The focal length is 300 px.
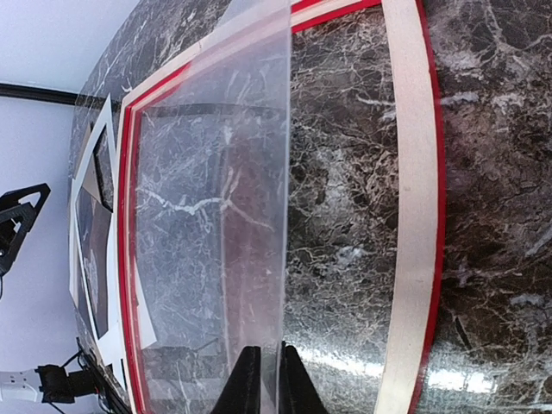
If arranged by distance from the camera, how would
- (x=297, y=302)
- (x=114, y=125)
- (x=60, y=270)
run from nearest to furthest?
(x=297, y=302) < (x=114, y=125) < (x=60, y=270)

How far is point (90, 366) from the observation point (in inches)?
21.47

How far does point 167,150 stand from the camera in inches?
10.45

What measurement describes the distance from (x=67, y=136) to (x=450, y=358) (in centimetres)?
96.5

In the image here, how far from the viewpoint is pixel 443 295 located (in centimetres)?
10.9

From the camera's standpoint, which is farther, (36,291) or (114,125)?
(36,291)

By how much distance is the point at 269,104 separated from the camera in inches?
6.91

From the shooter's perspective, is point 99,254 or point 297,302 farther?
point 99,254

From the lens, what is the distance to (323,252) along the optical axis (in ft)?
0.498

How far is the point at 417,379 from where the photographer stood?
4.28 inches

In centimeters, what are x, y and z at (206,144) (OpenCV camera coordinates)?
(-4.7, -4.8, 22.0)

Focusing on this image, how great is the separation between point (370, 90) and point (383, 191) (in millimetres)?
51

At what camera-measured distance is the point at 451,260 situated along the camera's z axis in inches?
4.24

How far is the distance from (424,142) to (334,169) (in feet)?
0.166

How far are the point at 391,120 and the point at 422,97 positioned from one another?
20mm

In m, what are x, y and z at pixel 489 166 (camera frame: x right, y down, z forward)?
(0.091, -0.017, 0.097)

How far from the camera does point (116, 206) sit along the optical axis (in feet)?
1.089

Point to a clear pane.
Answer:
(216, 216)
